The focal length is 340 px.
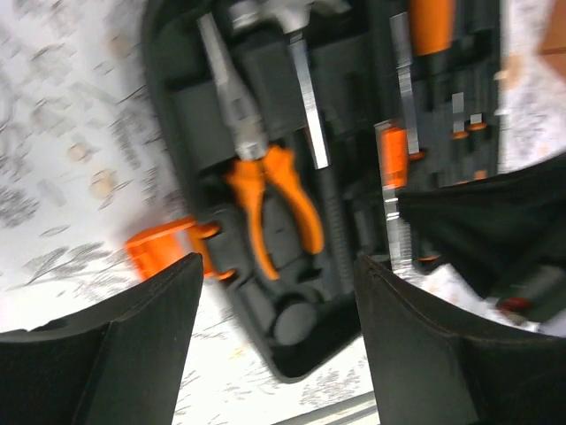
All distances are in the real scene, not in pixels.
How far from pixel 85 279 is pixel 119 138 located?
0.247 ft

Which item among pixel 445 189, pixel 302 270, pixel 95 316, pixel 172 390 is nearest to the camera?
pixel 95 316

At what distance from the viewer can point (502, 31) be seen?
0.285 m

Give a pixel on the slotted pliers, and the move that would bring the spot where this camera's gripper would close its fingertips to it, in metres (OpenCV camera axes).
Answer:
(251, 181), offset (-0.015, -0.038, 0.044)

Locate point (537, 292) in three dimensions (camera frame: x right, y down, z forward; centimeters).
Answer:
(12.9, 3.9, 17.4)

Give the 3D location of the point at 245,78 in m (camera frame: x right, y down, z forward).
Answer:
(-0.020, -0.071, 0.174)

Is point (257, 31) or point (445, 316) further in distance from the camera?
point (257, 31)

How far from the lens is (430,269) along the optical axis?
305 millimetres

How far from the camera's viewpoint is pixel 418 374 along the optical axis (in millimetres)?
78

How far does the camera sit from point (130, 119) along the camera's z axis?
0.566 feet

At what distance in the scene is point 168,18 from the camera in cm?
15.3

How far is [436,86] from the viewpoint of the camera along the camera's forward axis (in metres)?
0.262

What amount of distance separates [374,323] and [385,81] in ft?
0.535

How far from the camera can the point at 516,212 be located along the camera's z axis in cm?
17.0

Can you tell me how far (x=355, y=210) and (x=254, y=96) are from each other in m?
0.111

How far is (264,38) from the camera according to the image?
173 millimetres

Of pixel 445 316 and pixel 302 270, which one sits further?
pixel 302 270

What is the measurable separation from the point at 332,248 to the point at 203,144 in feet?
0.387
